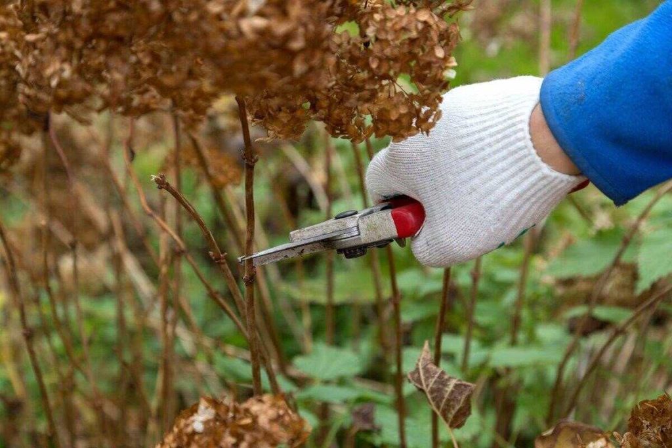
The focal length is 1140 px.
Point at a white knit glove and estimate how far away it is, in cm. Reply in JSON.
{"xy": [473, 173], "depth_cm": 64.8}
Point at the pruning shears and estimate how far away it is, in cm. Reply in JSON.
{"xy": [351, 232], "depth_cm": 61.5}
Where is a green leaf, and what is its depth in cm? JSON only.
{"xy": [589, 256], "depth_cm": 90.3}
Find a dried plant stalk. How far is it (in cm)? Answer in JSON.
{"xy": [250, 248], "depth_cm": 60.4}
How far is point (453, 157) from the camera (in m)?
0.648
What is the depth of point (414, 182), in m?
0.656
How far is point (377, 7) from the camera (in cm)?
56.3
